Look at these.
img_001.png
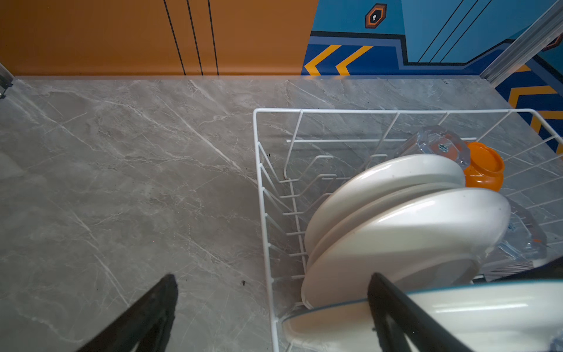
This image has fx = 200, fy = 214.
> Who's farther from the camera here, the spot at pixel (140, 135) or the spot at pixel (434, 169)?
spot at pixel (140, 135)
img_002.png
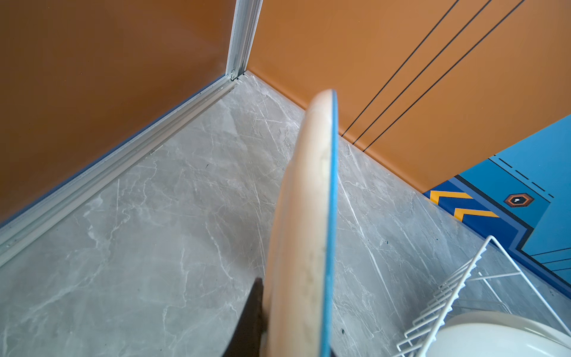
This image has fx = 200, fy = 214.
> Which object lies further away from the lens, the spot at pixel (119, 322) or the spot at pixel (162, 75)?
spot at pixel (162, 75)
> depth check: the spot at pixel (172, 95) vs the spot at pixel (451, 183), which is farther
spot at pixel (451, 183)
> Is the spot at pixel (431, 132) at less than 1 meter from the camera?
Yes
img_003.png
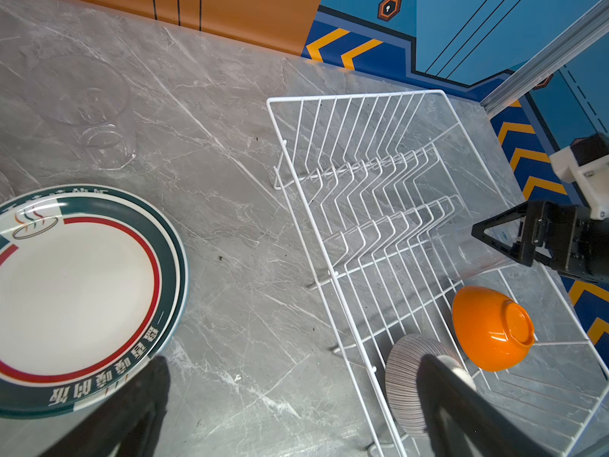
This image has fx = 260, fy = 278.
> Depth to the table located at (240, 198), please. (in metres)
0.362
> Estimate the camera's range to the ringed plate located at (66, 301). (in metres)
0.235
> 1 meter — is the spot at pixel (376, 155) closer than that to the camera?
Yes
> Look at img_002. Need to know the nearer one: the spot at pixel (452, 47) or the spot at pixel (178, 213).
spot at pixel (178, 213)
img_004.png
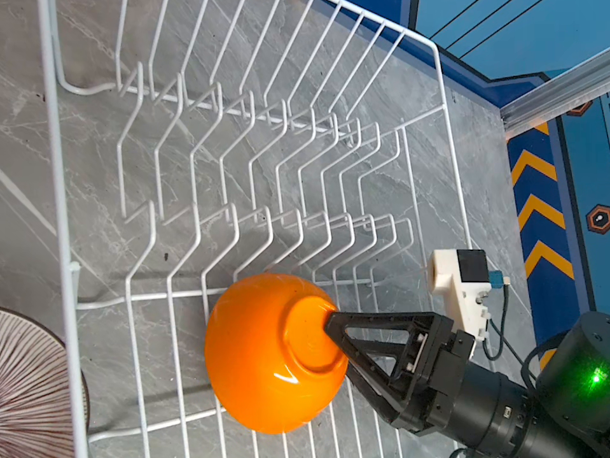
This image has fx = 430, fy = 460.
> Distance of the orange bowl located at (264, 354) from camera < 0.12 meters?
No
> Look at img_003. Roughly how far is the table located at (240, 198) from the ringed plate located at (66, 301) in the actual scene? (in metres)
0.212
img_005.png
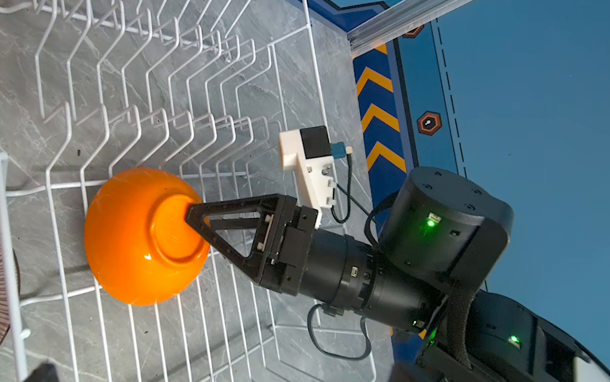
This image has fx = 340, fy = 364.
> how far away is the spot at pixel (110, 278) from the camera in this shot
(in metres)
0.236
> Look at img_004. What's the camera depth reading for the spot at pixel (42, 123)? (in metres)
0.326
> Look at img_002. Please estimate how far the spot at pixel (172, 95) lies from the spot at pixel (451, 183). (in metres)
0.687
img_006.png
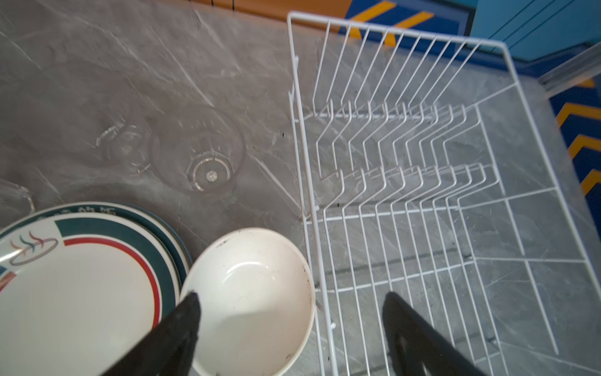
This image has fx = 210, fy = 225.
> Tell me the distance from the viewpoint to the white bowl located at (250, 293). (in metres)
0.221
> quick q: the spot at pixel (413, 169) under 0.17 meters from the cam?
No
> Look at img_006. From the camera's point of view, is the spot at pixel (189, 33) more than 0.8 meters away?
No
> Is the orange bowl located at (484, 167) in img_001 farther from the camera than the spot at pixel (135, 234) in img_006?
Yes
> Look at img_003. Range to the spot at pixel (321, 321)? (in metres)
0.348
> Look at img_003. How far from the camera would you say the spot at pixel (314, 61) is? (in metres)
0.531
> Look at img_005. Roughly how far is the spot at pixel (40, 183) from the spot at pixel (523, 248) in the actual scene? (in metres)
0.722
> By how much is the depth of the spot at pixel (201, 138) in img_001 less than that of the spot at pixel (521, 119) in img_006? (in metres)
0.112
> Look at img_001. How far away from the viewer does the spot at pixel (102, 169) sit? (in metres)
0.305
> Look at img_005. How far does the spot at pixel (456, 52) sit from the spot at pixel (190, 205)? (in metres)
0.649
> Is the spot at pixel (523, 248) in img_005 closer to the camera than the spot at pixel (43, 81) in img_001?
No
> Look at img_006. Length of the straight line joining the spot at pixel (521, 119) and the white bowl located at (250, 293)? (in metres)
0.648
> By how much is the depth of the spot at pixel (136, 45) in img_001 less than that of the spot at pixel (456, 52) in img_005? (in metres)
0.344
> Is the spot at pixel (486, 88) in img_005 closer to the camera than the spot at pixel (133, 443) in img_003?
No
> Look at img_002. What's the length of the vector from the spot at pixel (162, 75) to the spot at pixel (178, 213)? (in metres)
0.226
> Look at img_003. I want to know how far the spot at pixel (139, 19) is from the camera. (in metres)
0.404
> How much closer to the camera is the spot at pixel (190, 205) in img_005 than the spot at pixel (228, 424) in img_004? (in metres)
0.070
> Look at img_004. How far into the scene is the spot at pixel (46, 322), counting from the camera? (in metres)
0.294
